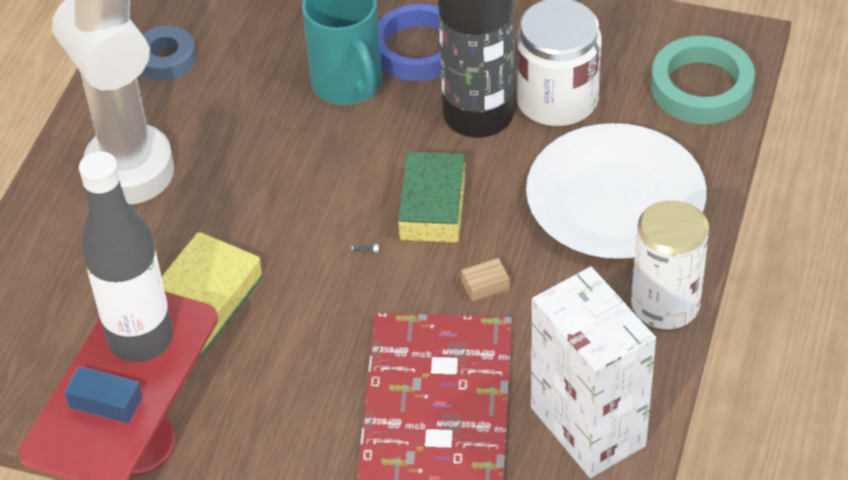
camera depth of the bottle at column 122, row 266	1.6 metres
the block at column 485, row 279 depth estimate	1.9 metres
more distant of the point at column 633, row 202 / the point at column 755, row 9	The point at column 755, row 9
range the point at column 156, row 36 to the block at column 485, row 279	0.5 metres
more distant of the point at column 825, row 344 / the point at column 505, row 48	The point at column 825, row 344
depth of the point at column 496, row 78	2.0 metres
